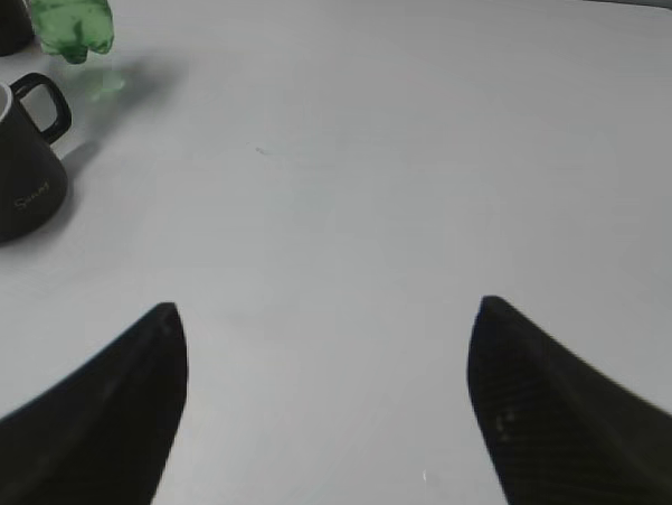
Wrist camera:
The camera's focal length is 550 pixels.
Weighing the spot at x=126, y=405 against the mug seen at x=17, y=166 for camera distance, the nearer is the spot at x=126, y=405.
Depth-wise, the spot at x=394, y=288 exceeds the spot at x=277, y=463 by 2.6 in.
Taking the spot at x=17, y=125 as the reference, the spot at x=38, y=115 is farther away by 4.5 in.
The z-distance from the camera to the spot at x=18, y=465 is 2.6 in.
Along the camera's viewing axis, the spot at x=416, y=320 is 14.2 in out.
